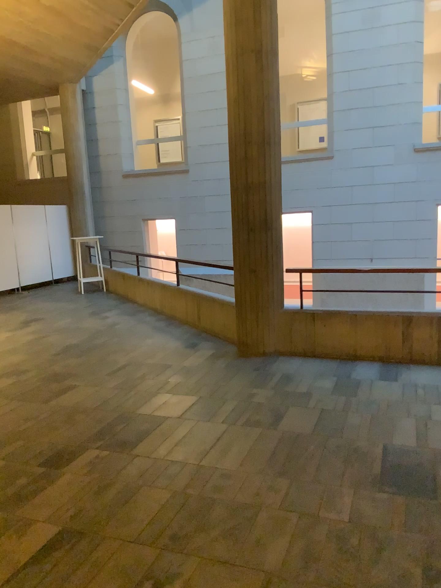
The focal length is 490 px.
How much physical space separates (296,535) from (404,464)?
0.94m

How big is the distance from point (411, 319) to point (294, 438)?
87.5 inches

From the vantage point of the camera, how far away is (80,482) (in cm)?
284

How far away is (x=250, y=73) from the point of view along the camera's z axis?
15.9 ft

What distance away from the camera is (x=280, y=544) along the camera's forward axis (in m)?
2.25

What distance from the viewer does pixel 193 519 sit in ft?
8.05

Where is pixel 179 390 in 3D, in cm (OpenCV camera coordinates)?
(-35, 90, 425)

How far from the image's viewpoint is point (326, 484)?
270 cm

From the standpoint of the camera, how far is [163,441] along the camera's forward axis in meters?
3.32

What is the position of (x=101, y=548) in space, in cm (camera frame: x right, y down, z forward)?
(-55, 122, 227)

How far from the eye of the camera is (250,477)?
9.23 ft

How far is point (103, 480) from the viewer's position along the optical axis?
286cm

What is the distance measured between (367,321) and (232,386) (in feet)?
5.39

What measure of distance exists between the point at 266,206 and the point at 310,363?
64.4 inches

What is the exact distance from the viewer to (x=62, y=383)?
453 centimetres

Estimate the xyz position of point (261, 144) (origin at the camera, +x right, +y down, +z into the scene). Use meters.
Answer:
(0.42, -1.43, 4.87)

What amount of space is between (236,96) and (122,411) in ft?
10.8

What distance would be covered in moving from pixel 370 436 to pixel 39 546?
2.09 meters
